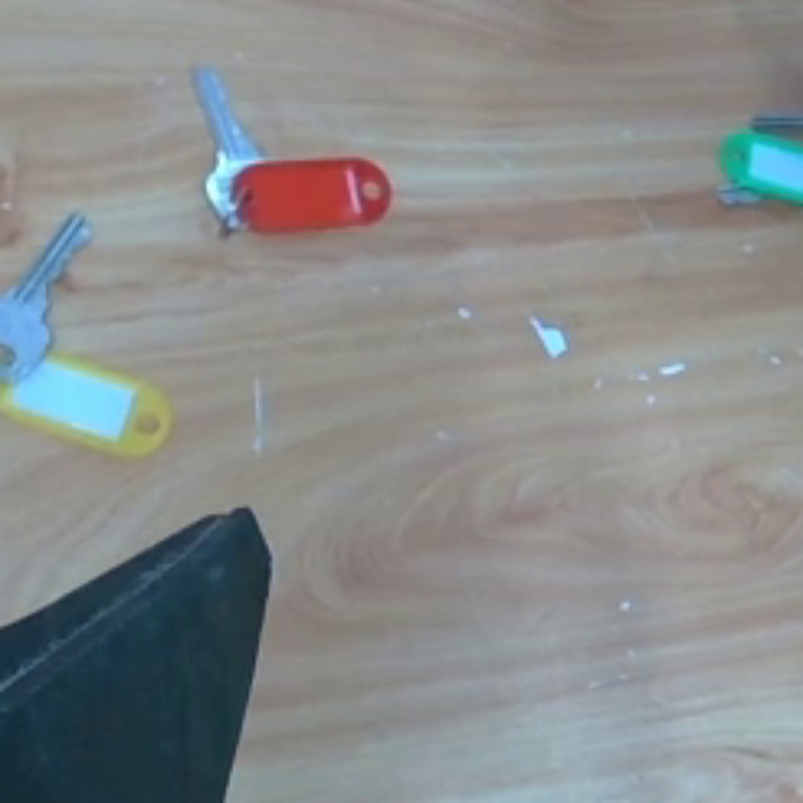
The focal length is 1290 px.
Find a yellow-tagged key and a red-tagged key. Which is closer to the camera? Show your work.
Yellow-tagged key: pixel (70, 398), depth ≈ 35.2 cm
Red-tagged key: pixel (342, 191), depth ≈ 39.2 cm
Compare the depths: 35.2 < 39.2
Closer: yellow-tagged key
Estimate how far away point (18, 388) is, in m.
0.349
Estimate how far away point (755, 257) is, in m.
0.440
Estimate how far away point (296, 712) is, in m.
0.354
